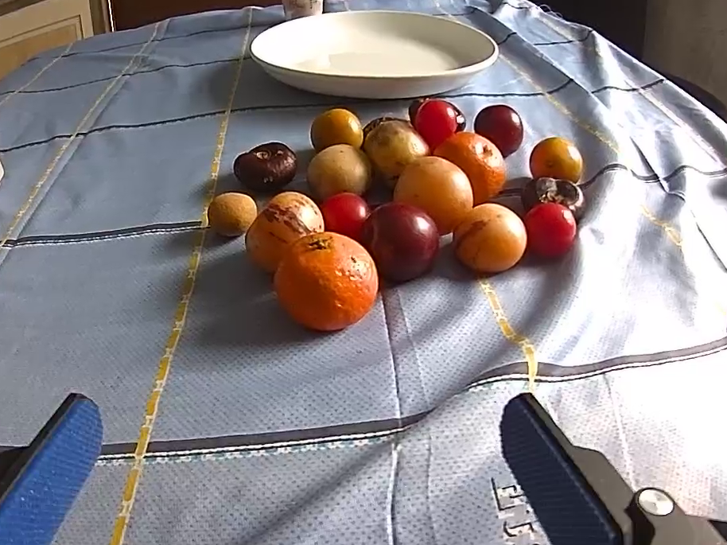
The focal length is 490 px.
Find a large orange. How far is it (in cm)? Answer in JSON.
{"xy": [327, 281], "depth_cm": 20.7}
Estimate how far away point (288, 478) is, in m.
0.158
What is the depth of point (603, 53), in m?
0.489
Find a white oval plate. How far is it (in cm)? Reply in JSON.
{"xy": [375, 54], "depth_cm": 51.5}
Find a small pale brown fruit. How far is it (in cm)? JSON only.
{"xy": [233, 213], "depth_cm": 28.2}
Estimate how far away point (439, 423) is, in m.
0.155
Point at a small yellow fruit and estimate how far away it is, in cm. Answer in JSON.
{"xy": [336, 127], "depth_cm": 32.7}
